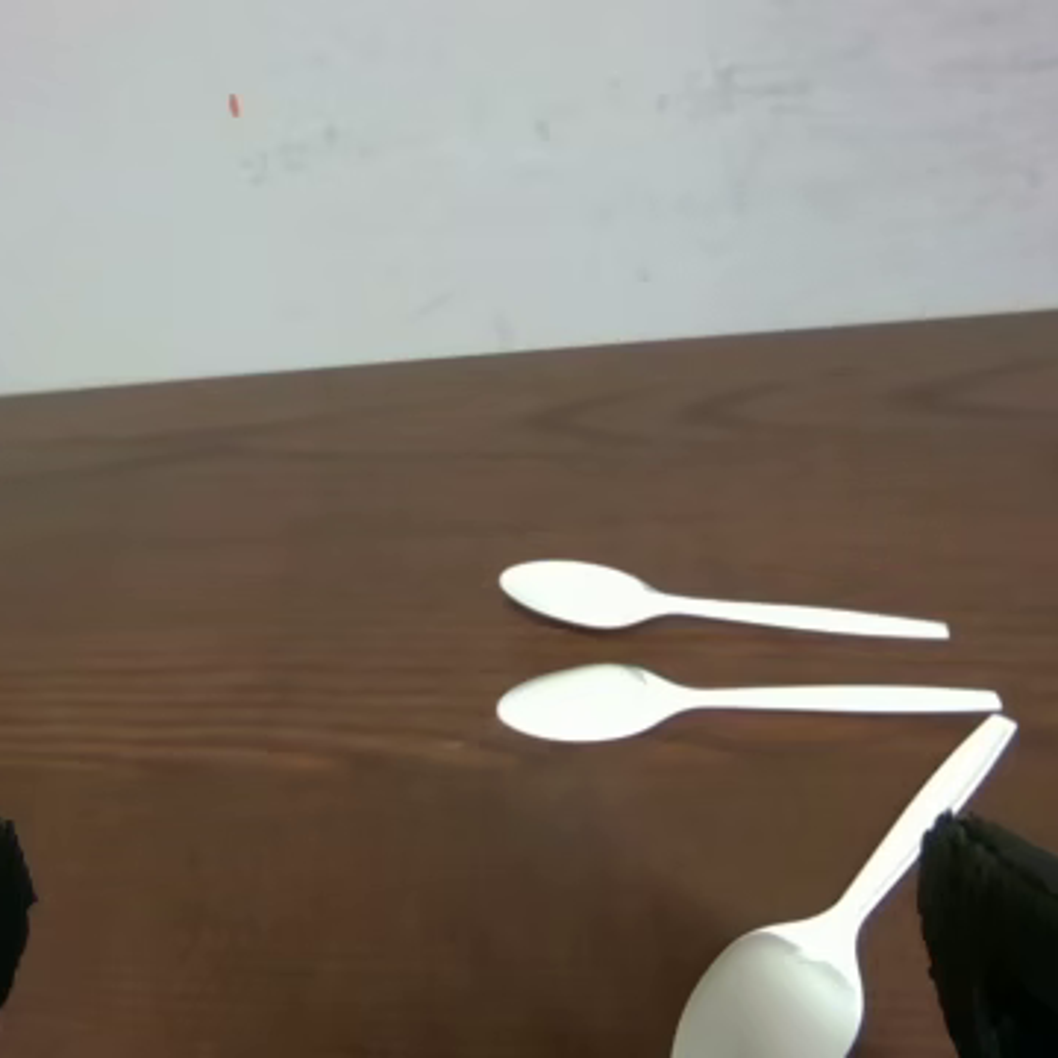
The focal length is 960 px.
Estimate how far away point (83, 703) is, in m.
0.378
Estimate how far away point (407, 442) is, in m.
0.525
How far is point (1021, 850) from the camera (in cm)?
8.0
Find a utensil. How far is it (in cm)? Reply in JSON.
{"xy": [595, 703], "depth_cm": 34.2}
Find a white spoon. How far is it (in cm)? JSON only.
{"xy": [771, 1009], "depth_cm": 24.0}
